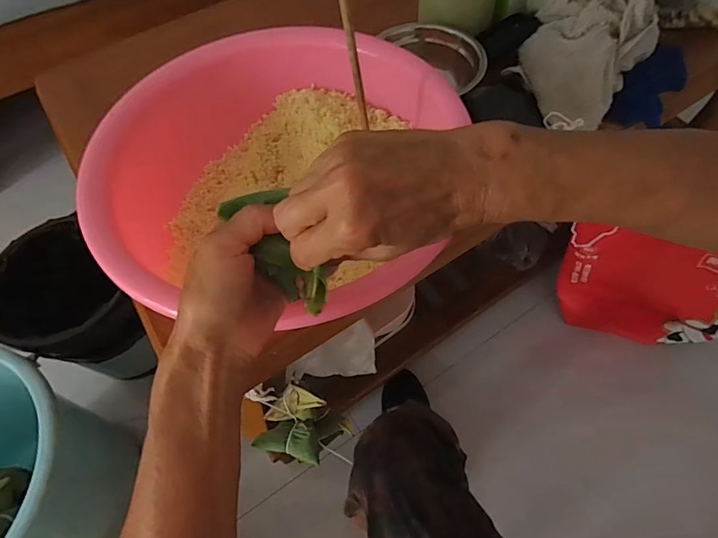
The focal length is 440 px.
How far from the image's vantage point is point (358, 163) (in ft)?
0.69

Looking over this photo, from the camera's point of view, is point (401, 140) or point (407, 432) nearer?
point (401, 140)

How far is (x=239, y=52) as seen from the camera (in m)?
0.51

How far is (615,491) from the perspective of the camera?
0.73m

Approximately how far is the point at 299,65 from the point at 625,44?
39.5 cm

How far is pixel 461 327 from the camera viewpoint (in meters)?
0.85

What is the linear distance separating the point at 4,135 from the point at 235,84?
3.177 feet

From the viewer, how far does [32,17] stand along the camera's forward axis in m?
0.91

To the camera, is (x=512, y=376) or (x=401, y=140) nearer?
(x=401, y=140)

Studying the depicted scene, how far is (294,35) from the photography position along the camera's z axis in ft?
1.71

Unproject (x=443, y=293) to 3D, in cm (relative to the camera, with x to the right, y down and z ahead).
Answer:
(16.5, 4.7, 85.6)

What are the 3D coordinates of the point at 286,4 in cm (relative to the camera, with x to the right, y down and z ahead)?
(-12.2, -44.7, 76.0)

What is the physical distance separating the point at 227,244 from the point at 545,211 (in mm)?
171

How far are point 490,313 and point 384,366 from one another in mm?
228

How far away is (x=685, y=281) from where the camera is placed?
73.7 centimetres

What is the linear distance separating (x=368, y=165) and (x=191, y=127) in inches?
14.58

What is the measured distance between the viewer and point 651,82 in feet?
1.79

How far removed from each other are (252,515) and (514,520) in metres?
0.48

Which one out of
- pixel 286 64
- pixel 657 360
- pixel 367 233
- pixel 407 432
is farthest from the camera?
pixel 657 360

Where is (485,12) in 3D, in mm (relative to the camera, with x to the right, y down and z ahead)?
(171, -344, 593)

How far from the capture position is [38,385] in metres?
0.57

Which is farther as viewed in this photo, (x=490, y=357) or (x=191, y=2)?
(x=191, y=2)

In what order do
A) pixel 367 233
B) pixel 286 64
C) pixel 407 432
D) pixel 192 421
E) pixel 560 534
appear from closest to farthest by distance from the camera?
pixel 367 233
pixel 192 421
pixel 407 432
pixel 286 64
pixel 560 534
